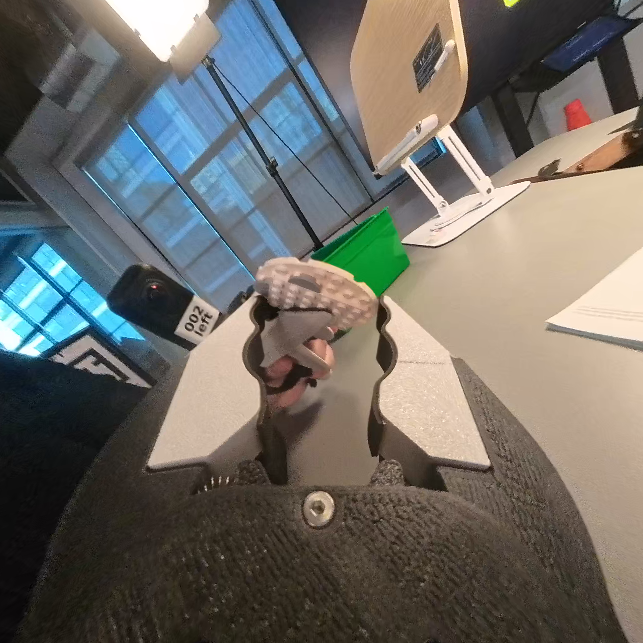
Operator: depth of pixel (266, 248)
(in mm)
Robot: 2996 mm
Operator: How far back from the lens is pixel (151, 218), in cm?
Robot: 299.0 cm
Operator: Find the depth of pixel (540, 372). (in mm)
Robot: 156 mm
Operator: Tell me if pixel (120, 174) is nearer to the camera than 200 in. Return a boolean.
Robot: true
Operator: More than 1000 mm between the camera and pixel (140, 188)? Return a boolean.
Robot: true
